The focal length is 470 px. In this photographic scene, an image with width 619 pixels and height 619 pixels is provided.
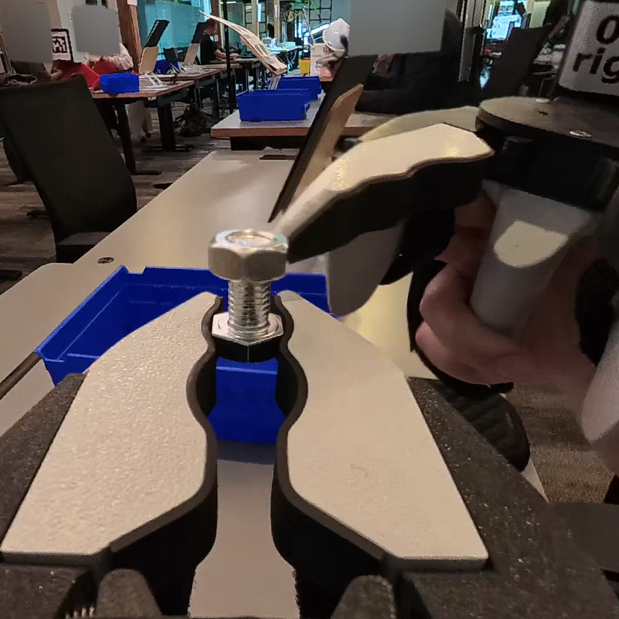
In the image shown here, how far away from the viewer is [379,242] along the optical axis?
0.537 feet

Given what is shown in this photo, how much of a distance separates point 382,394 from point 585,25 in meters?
0.164

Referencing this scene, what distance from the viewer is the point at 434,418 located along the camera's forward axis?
0.293 feet

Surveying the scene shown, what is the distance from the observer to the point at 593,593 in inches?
2.51

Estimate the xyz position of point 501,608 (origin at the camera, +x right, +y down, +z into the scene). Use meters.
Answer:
(0.023, 0.037, 0.060)

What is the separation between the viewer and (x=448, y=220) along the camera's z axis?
17.8 centimetres

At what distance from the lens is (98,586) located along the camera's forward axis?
0.057 m

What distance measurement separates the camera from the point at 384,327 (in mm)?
694

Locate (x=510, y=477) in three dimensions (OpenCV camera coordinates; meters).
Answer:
(0.031, 0.027, 0.079)

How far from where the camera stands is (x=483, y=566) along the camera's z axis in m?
0.065

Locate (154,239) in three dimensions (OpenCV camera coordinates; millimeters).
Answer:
(-366, -160, 1070)

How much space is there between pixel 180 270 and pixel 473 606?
0.586 m

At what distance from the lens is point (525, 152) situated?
0.167m

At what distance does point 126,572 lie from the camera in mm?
57
